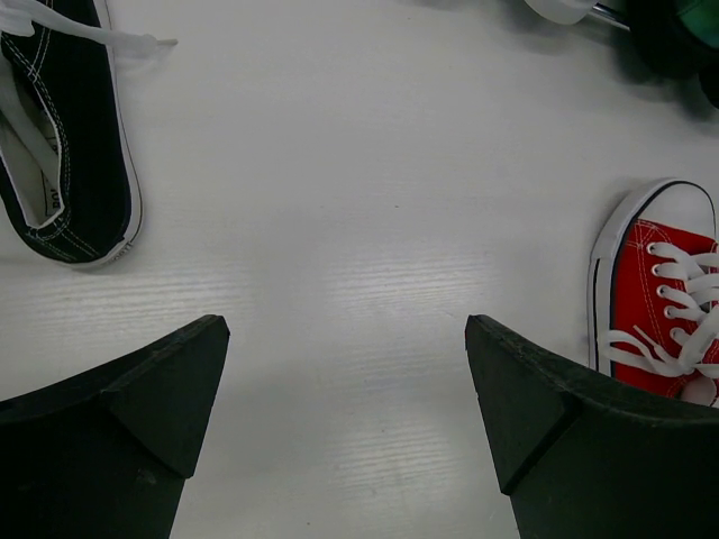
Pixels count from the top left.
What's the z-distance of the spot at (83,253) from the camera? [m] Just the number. 0.224
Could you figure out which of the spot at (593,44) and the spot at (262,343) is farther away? spot at (593,44)
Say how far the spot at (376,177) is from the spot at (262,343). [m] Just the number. 0.141
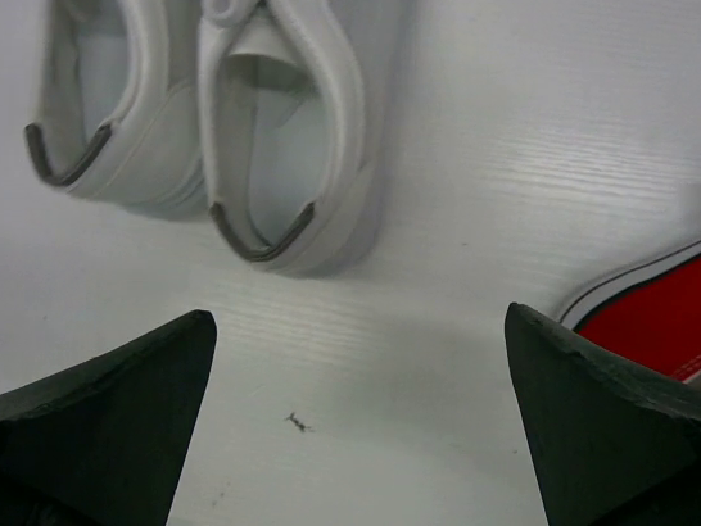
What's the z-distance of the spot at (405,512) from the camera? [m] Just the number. 0.273
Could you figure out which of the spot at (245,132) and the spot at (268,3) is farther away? spot at (245,132)
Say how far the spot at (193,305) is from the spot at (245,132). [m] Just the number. 0.104
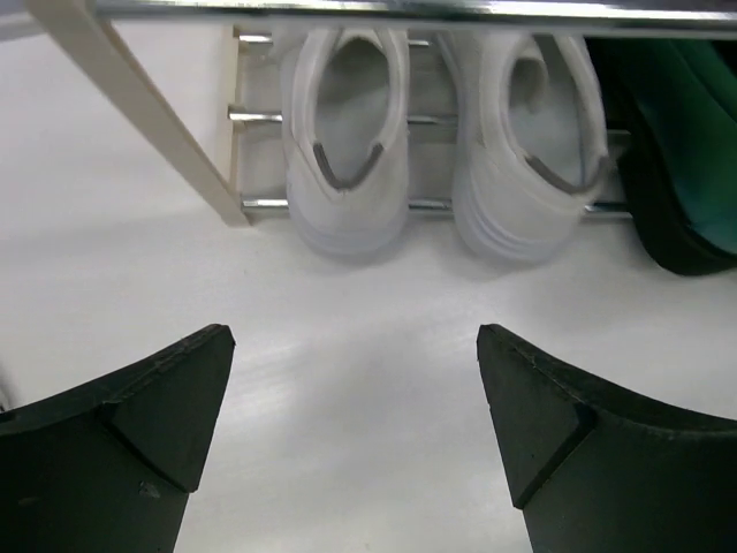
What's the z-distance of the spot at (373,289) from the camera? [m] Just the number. 0.297
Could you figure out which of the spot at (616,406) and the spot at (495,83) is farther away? spot at (495,83)
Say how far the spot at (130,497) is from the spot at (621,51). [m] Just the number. 0.321
